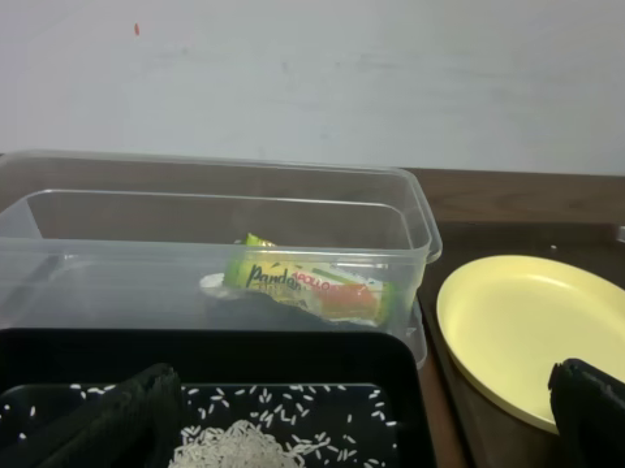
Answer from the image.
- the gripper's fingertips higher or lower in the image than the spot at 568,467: higher
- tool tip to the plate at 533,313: 30.3 centimeters
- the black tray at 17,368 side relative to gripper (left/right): left
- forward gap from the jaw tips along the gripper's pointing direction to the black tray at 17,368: 12.4 centimeters
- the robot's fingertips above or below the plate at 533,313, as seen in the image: below
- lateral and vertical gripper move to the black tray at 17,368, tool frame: left by 21.3 centimeters / down by 11.5 centimeters
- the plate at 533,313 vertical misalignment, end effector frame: down by 14.6 centimeters
